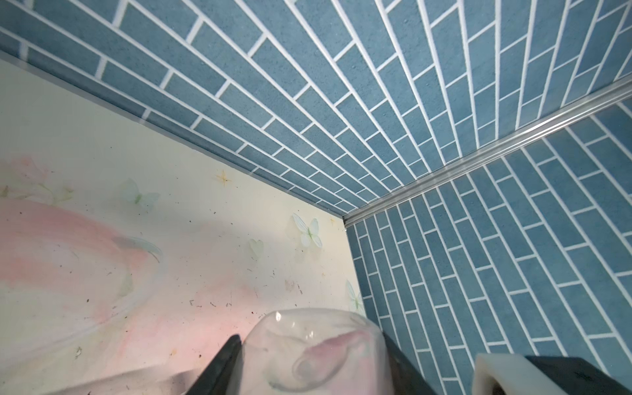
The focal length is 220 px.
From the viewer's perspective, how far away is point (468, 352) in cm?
54.4

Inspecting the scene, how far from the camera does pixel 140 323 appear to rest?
0.819ft

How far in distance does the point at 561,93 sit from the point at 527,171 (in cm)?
16.2

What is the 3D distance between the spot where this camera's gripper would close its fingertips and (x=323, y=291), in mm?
459

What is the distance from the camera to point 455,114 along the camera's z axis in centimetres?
47.3

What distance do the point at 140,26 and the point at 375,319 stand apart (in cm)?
79.7

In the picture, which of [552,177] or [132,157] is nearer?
[132,157]

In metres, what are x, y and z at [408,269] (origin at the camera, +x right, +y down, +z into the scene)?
(0.307, 0.155, 0.677)

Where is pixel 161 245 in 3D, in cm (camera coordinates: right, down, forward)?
(-19.5, 3.7, 29.7)

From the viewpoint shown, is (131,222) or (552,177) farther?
(552,177)

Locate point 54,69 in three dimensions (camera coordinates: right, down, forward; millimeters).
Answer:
(-323, -177, 284)

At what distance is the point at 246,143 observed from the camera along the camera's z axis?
1.457 ft

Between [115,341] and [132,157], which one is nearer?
[115,341]

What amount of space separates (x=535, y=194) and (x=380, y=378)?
69.6 cm

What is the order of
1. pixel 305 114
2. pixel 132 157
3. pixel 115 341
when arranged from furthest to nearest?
pixel 305 114, pixel 132 157, pixel 115 341

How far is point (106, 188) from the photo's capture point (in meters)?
0.27

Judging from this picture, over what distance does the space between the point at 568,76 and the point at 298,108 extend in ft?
1.75

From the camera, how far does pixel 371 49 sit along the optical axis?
0.33 metres

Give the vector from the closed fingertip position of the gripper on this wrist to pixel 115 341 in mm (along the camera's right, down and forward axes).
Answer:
(-198, 70, 134)

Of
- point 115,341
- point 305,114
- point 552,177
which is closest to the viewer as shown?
point 115,341

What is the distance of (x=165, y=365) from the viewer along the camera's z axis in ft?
0.83

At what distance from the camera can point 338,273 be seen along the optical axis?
620 mm

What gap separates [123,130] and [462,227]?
2.508 ft

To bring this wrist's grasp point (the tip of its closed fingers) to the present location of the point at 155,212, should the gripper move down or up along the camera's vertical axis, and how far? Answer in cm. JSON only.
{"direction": "up", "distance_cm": 5.6}

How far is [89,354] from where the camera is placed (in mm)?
211

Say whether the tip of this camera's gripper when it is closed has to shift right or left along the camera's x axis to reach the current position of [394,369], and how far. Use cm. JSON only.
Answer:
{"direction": "right", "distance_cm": 2.9}

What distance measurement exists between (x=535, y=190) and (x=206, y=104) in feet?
2.44
